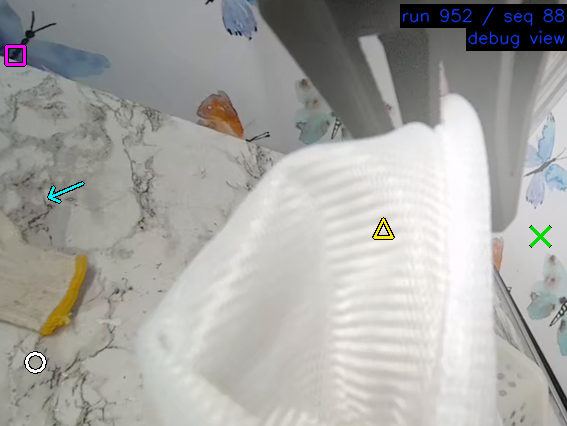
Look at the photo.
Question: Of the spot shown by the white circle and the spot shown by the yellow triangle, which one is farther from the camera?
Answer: The spot shown by the white circle

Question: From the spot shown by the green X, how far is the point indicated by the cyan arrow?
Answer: 60.8cm

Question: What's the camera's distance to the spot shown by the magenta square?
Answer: 64.2cm

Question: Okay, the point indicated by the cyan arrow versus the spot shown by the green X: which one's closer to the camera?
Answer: The point indicated by the cyan arrow

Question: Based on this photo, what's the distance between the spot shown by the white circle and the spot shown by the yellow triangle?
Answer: 34.0cm

